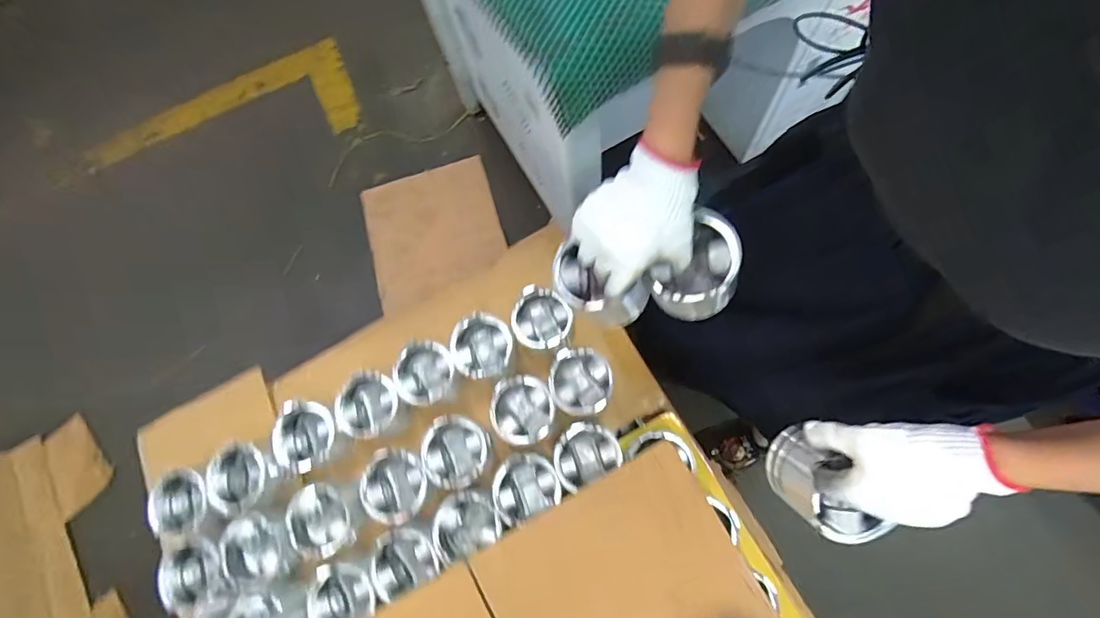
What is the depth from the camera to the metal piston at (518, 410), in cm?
73.6
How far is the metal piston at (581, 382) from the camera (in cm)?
74.5
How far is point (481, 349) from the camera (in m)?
0.740
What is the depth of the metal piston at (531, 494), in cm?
71.5
